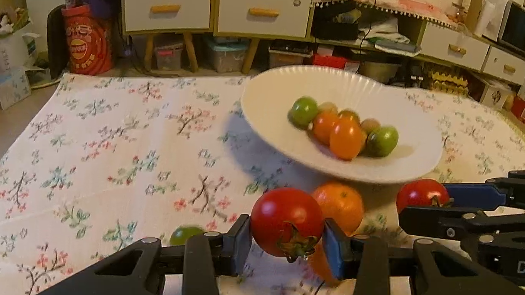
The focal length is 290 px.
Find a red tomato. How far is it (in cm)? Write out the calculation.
Location: (285, 217)
Opposite edges: (252, 211), (321, 234)
Size in the image = √((321 - 252)² + (234 - 211)²) = 73 px
Physical size ≈ 3.6 cm
Distance = focal length · physical size / size in the image = 290 · 3.6 / 73 = 14.3 cm
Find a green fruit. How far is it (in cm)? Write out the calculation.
Location: (381, 142)
Opposite edges: (382, 126), (382, 157)
Size in the image = 157 - 126 = 31 px
Physical size ≈ 3.0 cm
Distance = focal length · physical size / size in the image = 290 · 3.0 / 31 = 28.1 cm
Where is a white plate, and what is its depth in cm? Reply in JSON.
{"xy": [270, 94], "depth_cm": 30.7}
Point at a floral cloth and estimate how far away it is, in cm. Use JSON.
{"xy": [118, 161], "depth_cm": 23.9}
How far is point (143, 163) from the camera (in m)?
0.243
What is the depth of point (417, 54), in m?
1.200
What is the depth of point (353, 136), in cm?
25.5
